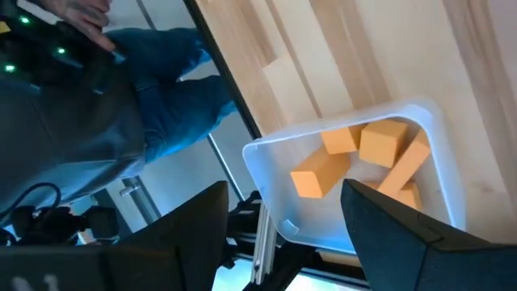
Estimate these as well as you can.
The lateral offset of the small orange rectangular block at x=408, y=195 from the gripper fingertips is 4.8 in to the right.
Moving straight along its axis, the tool tip reaches the level of the small orange rectangular block at x=408, y=195 after 4.2 in.
For pointing at the small orange rectangular block at x=408, y=195, the required shift in the wrist image is down.
